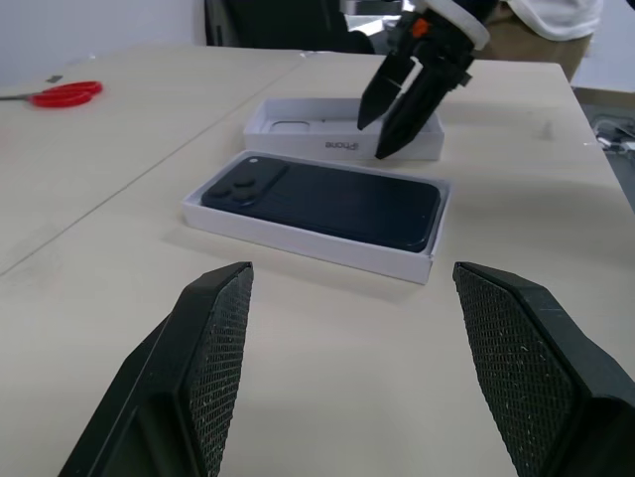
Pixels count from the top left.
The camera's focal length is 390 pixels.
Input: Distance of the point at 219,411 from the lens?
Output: about 0.073 m
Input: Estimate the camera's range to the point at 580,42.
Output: about 0.961 m
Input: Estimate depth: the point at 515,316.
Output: about 0.074 m
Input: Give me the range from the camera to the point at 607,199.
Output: about 0.296 m
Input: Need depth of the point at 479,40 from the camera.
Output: about 0.266 m
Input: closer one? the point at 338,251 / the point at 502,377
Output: the point at 502,377
